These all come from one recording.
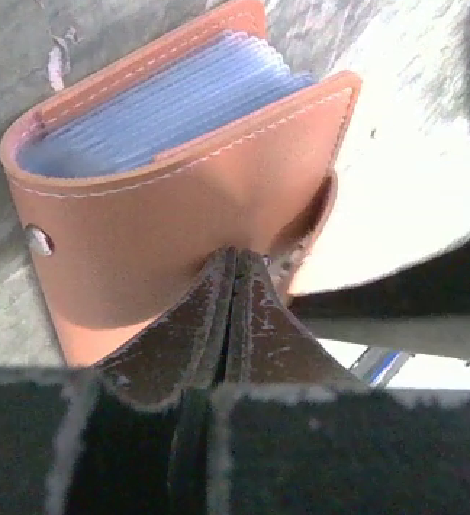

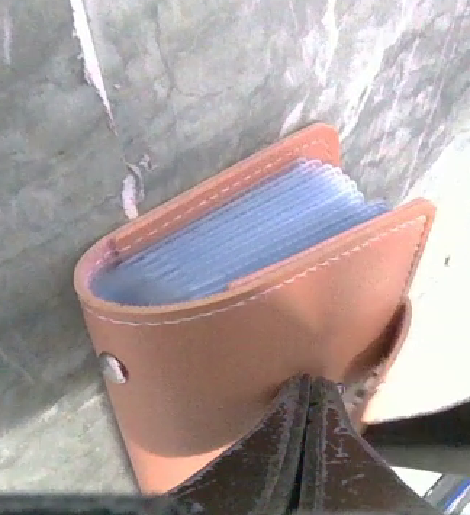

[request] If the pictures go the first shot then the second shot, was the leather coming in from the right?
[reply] no
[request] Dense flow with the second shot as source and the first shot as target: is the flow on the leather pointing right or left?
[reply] left
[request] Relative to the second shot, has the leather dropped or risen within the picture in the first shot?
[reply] risen
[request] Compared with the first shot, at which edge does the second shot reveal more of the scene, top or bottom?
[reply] top
